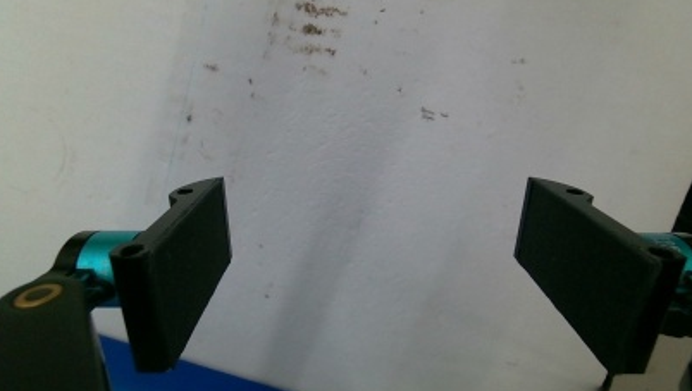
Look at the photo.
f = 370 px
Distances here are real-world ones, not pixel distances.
**How far would I have to move to get from the spot at pixel [117, 111] to the spot at pixel [444, 242] in a straight line? A rough figure will do.**
0.20 m

**How far would I have to move to get from the spot at pixel [611, 49] to the spot at pixel [57, 243] in a straight line? A rough figure will do.**
0.34 m

**How far would I have to move to get from the spot at pixel [537, 164] to the spot at pixel [7, 52] in a straight line? A rough figure will do.**
0.31 m

**Taking 0.1 m as the threshold, is the spot at pixel [281, 135] beyond it from the camera? Return a boolean.**
True

**Distance of the spot at pixel [57, 243] from camera < 0.43 m? Return a boolean.**
True

**What's the distance from my viewpoint to the spot at pixel [537, 164]? A rough figure will do.**
0.22 m

**The spot at pixel [117, 111]: less than 0.11 m from camera? Return a boolean.**
False

**Find the distance between the spot at pixel [611, 49] and the camera. A rough figure will do.**
0.21 m

